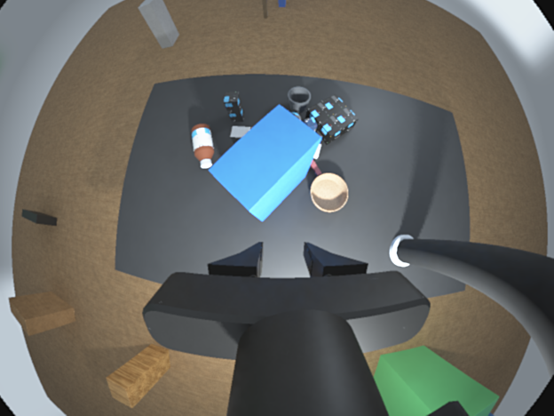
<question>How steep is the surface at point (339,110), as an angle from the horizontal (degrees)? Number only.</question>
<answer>0</answer>
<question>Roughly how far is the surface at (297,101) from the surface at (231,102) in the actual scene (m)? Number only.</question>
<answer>0.216</answer>
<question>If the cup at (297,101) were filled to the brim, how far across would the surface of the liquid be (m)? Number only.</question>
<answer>0.058</answer>
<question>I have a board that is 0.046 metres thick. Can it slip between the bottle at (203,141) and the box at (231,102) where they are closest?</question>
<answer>yes</answer>
